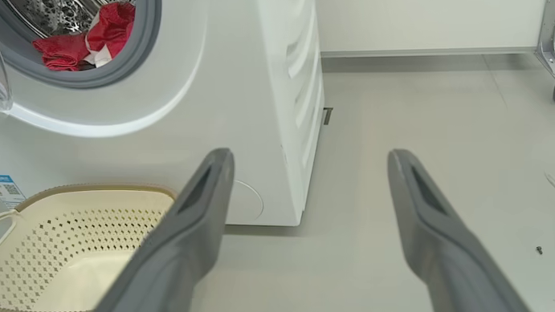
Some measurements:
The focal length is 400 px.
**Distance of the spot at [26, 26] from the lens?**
61.5cm.

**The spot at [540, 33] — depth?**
95.2cm.

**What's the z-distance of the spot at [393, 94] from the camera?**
102.5cm.

